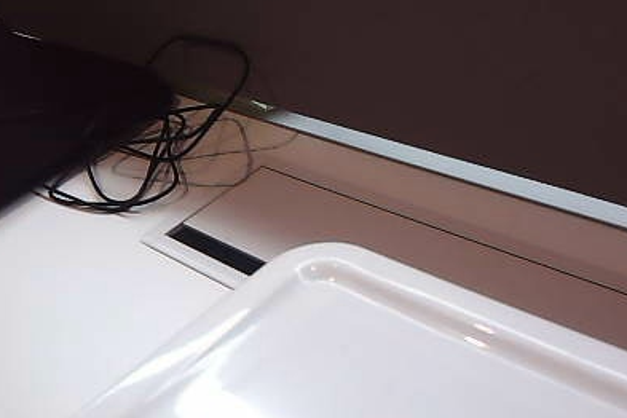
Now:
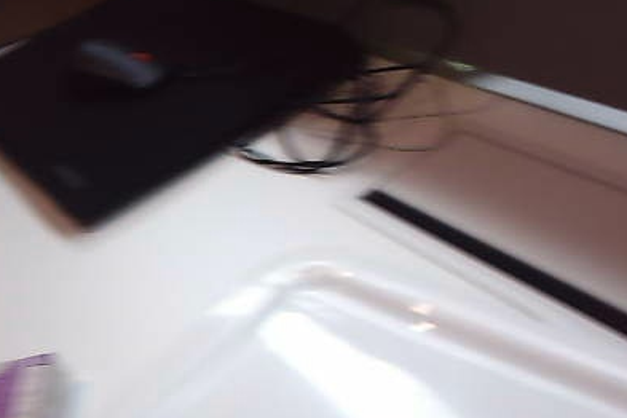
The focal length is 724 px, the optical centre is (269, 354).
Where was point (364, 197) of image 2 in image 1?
[171, 233]
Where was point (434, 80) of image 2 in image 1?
[237, 118]
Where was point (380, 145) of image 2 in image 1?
[188, 183]
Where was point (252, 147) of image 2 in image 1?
[61, 188]
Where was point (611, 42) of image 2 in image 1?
[383, 79]
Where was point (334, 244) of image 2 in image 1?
[142, 283]
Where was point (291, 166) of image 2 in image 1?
[100, 206]
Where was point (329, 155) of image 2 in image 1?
[139, 193]
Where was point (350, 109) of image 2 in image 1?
[160, 147]
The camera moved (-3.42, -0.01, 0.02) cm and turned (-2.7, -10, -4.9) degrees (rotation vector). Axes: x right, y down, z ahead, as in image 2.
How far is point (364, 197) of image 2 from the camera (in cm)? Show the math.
Match in image 1: (171, 233)
Lens distortion: small
With the camera's turn undone = (171, 233) rotated by (2.7, 10, 4.9) degrees = (310, 196)
Shift in x = 310 − 364 = -54 px
Pixels from centre = 310 − 269 = 41 px
Depth = (focal length × move right − pixels from centre × move ahead) ÷ shift = (724 × (-3.42) − 41 × 0.02) ÷ (-54) = (-2476.08 − 0.82) ÷ (-54) = -2476.9 ÷ (-54) = 45.9 cm
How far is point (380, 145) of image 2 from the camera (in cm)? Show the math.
Match in image 1: (188, 183)
Lens distortion: small
With the camera's turn undone = (188, 183) rotated by (2.7, 10, 4.9) degrees = (331, 146)
Shift in x = 331 − 380 = -49 px
Pixels from centre = 331 − 269 = 62 px
Depth = (focal length × move right − pixels from centre × move ahead) ÷ shift = (724 × (-3.42) − 62 × 0.02) ÷ (-49) = (-2476.08 − 1.24) ÷ (-49) = -2477.32 ÷ (-49) = 50.6 cm
